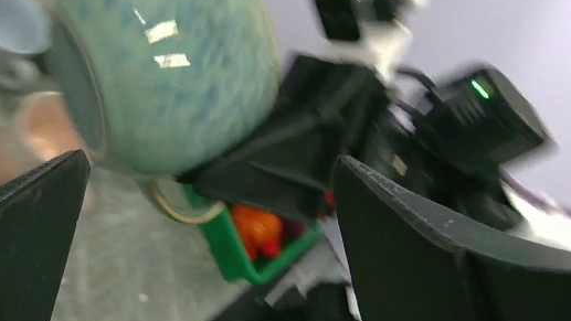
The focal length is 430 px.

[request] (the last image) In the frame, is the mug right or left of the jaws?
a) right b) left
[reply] b)
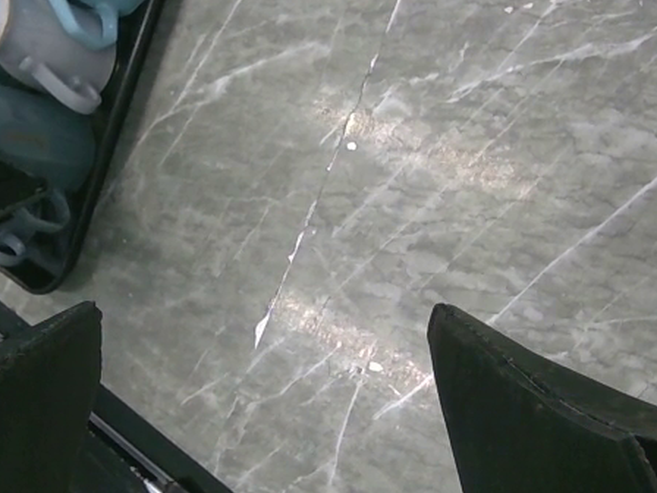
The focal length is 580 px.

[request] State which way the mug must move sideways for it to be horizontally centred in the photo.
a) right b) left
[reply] a)
